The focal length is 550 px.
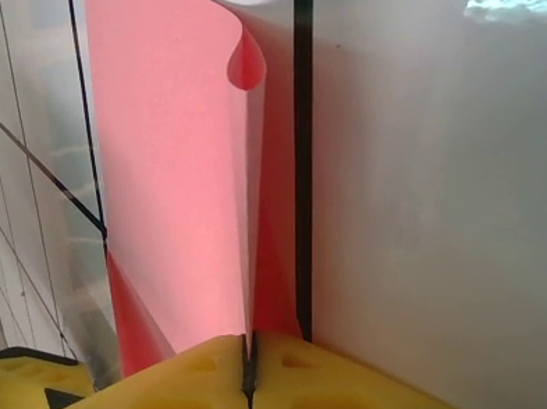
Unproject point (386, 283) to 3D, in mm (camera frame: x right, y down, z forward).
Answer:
(15, 10, 73)

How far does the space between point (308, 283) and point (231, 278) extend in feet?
0.071

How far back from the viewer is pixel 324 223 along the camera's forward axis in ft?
0.263

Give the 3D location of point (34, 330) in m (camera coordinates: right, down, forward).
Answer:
(-0.168, 0.088, 0.382)

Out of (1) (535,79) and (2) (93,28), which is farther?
(2) (93,28)

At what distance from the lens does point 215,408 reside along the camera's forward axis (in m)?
0.069

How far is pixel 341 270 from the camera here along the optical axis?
0.080 metres

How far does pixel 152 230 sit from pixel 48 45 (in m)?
0.085

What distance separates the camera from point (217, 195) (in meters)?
0.102

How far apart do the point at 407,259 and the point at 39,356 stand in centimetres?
19.5

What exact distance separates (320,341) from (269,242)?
1.8 centimetres

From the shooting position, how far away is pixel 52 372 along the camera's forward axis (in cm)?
20.6

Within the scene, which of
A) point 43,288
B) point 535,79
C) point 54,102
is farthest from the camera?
point 43,288

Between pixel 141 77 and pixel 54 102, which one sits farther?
pixel 54 102

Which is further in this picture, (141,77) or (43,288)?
(43,288)

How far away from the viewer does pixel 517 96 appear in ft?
0.169

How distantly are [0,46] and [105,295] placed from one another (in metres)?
0.131

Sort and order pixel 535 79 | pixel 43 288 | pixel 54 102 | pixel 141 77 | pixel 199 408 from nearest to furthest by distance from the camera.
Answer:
pixel 535 79
pixel 199 408
pixel 141 77
pixel 54 102
pixel 43 288

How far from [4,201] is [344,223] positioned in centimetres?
33.0

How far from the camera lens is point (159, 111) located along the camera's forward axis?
11.4 cm

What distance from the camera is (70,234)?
0.709 feet

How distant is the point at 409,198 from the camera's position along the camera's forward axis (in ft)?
0.216

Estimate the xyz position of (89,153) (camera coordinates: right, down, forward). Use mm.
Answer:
(-57, -16, 166)
